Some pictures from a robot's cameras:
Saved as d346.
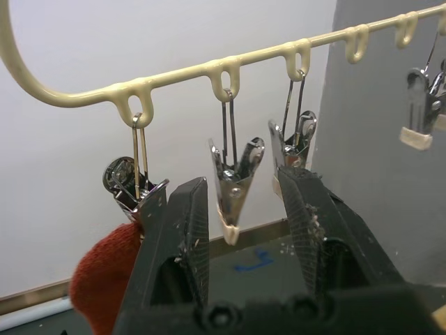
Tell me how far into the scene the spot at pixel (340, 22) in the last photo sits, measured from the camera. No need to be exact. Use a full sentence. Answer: The spot at pixel (340, 22) in the last photo has a depth from the camera of 813 millimetres.
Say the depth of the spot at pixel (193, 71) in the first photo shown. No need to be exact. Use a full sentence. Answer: From the lens, the spot at pixel (193, 71) in the first photo shown is about 158 millimetres away.
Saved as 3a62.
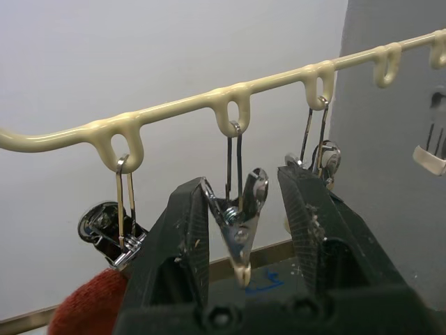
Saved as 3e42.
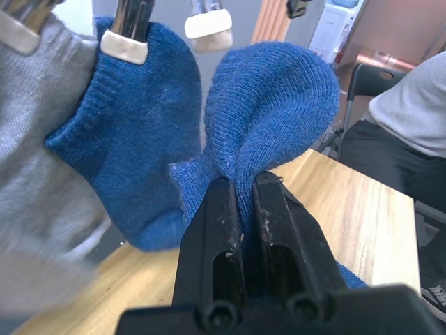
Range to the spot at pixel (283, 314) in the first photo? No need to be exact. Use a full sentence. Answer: In camera coordinates, the spot at pixel (283, 314) in the first photo has a depth of 52 millimetres.
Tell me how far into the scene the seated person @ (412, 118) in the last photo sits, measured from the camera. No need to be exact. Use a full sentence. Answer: The scene depth at the seated person @ (412, 118) in the last photo is 879 millimetres.
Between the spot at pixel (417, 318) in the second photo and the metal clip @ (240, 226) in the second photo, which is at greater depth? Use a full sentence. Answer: Between the spot at pixel (417, 318) in the second photo and the metal clip @ (240, 226) in the second photo, the one lying at greater depth is the metal clip @ (240, 226) in the second photo.
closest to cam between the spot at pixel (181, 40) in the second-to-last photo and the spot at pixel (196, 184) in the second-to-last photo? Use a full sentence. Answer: In the depth comparison of the spot at pixel (181, 40) in the second-to-last photo and the spot at pixel (196, 184) in the second-to-last photo, the closer one is the spot at pixel (196, 184) in the second-to-last photo.
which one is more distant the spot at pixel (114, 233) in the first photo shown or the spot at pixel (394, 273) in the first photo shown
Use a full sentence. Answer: Of the two, the spot at pixel (114, 233) in the first photo shown and the spot at pixel (394, 273) in the first photo shown, the farther is the spot at pixel (114, 233) in the first photo shown.
